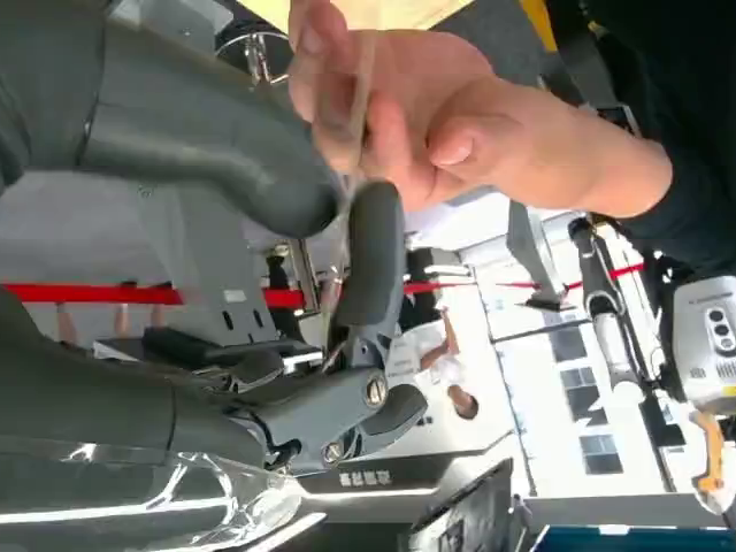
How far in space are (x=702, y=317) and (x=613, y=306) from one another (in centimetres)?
24.1

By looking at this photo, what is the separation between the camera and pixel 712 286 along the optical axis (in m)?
1.49

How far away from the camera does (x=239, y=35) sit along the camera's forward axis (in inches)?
60.07

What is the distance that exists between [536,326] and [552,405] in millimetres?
852

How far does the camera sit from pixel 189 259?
1148 millimetres

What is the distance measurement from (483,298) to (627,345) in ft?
13.85

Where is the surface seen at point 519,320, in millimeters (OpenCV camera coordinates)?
(1647, 489, 5650)

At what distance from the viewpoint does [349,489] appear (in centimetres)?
552.3

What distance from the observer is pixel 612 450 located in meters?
5.13

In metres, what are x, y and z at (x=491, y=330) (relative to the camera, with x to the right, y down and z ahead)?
(1.389, 0.623, 5.816)

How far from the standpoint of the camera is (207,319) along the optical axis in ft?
3.67

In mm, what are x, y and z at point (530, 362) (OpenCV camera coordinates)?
(1752, 946, 5583)

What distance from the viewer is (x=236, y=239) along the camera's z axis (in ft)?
4.19

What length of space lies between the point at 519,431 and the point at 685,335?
445.1 cm

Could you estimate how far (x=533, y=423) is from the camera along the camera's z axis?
5.55 m

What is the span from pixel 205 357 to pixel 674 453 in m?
5.19

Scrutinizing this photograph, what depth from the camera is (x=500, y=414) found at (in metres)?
5.60
